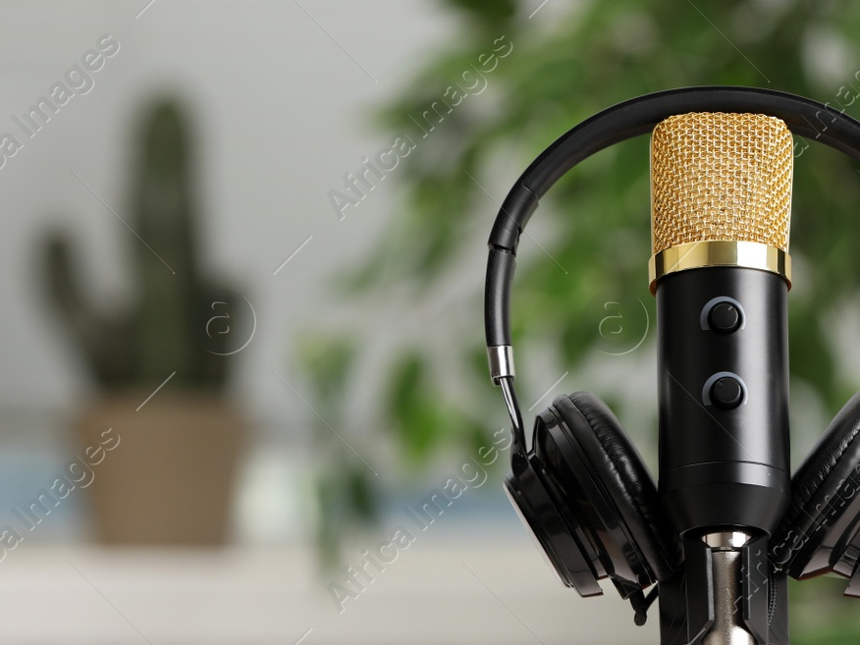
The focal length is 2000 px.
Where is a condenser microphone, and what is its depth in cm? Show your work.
Pixel: (722, 319)
Edge pixels: (722, 115), (725, 529)
Apparent span = √((725 - 722)² + (529 - 115)²) = 414 px
Physical span ≈ 15.1 cm
Depth = focal length × physical span / apparent span = 2000 × 15.1 / 414 = 72.9 cm
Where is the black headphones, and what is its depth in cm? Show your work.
Pixel: (830, 482)
Edge pixels: (641, 618), (764, 91)
Apparent span = √((764 - 641)² + (618 - 91)²) = 541 px
Physical span ≈ 20.1 cm
Depth = focal length × physical span / apparent span = 2000 × 20.1 / 541 = 74.3 cm
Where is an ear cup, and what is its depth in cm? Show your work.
Pixel: (610, 487)
Edge pixels: (563, 396), (659, 579)
Apparent span = √((659 - 563)² + (579 - 396)²) = 207 px
Physical span ≈ 7.6 cm
Depth = focal length × physical span / apparent span = 2000 × 7.6 / 207 = 73.4 cm
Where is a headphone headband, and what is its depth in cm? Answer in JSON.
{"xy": [722, 100], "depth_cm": 74.9}
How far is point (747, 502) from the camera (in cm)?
71.2
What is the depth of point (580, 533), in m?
0.750
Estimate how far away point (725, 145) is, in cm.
74.6
